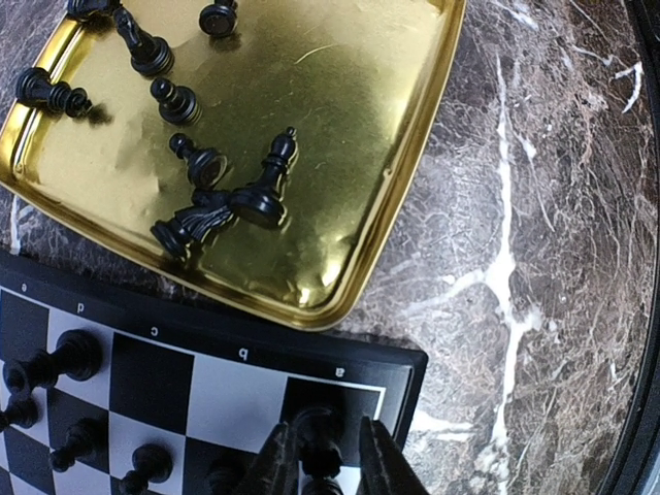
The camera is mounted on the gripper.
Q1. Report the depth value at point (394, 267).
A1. 129 millimeters

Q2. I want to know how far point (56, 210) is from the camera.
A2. 116 millimeters

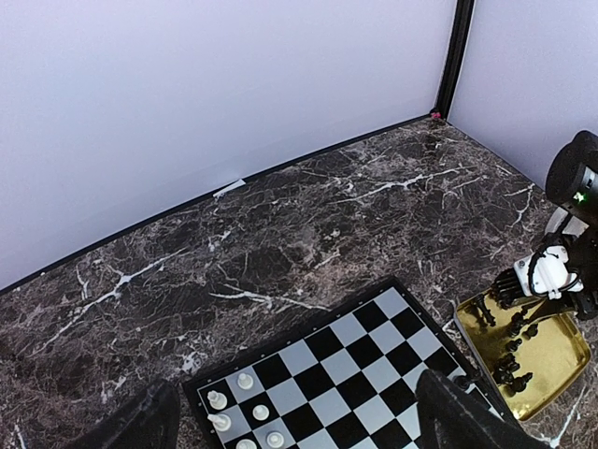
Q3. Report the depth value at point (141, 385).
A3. 308 millimeters

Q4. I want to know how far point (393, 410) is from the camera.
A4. 275 millimeters

